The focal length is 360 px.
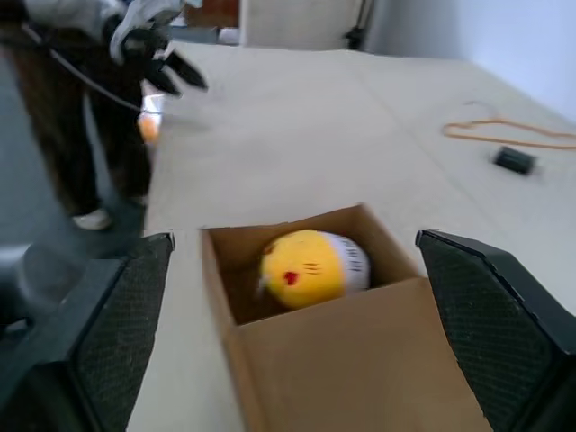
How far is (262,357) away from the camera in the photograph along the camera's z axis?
201mm

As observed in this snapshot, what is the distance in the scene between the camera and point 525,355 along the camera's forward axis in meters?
0.062

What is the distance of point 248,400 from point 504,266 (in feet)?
0.520

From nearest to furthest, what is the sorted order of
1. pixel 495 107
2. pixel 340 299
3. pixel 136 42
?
pixel 340 299 → pixel 136 42 → pixel 495 107

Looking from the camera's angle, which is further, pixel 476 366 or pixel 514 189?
pixel 514 189

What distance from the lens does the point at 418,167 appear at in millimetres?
505

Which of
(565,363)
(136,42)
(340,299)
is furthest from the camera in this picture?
(136,42)

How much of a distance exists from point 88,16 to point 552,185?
66.4 centimetres

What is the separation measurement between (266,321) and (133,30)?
39.1 cm

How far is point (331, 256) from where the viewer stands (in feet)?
0.858

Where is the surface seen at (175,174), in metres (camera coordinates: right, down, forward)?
(-0.128, -0.049, 0.429)

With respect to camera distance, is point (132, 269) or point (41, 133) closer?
point (132, 269)

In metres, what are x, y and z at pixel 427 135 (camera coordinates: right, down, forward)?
(0.241, -0.130, 0.584)

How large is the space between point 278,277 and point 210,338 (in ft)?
0.248

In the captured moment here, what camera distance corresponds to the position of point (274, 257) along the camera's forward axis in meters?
0.265

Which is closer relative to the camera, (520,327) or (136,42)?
(520,327)

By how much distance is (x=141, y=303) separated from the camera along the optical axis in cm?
8.1

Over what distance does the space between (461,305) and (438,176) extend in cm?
45.3

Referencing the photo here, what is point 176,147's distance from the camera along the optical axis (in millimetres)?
469

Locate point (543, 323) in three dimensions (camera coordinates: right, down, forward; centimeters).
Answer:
(4.4, 1.9, 6.0)

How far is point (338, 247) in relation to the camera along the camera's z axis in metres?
0.269

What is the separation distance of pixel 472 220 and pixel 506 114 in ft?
1.329

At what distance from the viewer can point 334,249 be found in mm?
267
